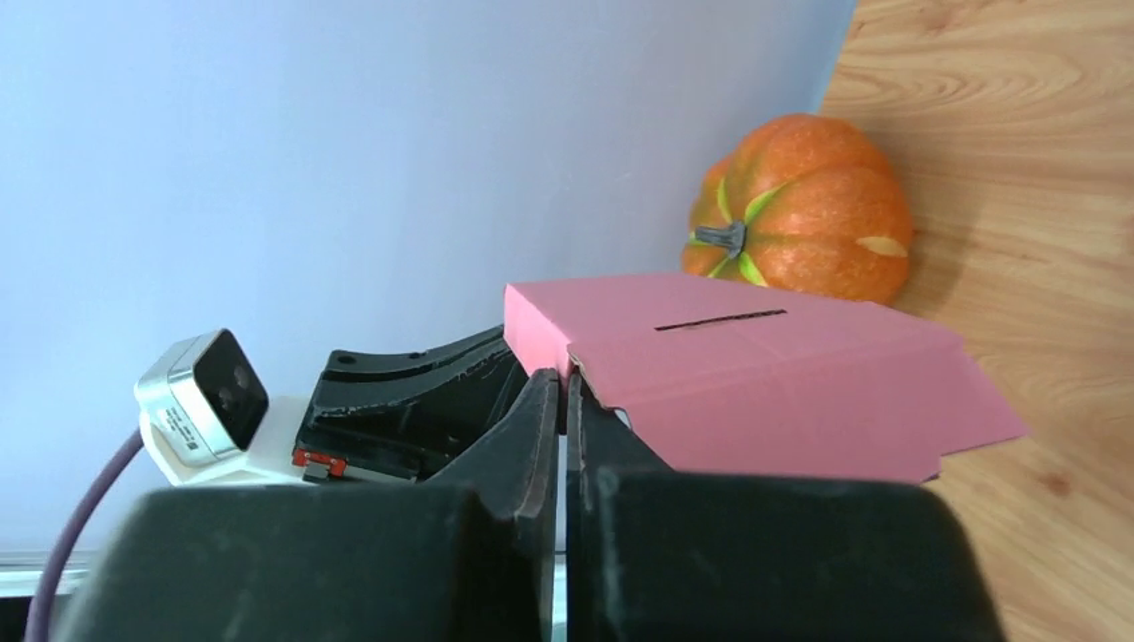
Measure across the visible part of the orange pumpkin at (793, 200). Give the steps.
Actual size ≈ 18.8 cm
Endpoints: (702, 186), (910, 220)
Apparent size = √((910 − 702)² + (220 − 186)²) = 211 px
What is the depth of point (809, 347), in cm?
15.1
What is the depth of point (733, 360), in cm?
14.1
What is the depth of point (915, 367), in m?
0.153
